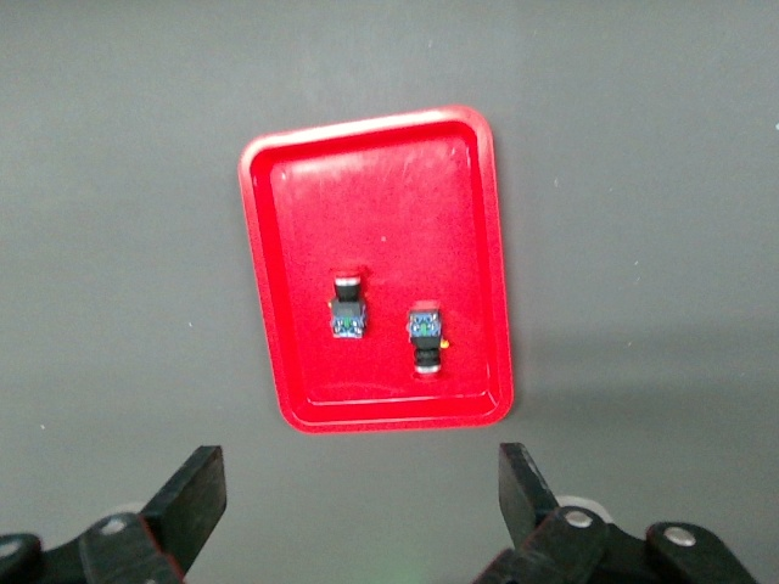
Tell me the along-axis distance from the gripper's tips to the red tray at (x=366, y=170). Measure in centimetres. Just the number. 35.3
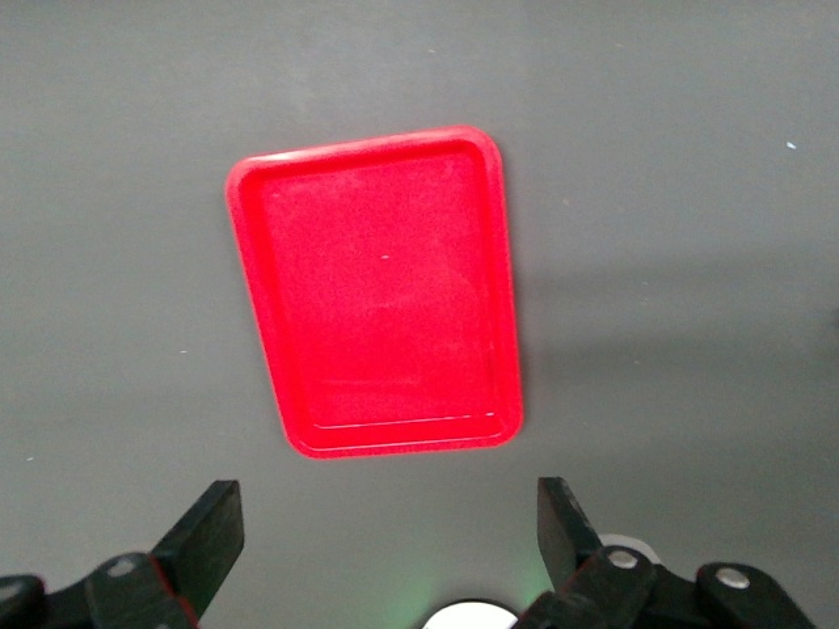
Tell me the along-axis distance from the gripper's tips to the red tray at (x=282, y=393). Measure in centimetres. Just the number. 39.5
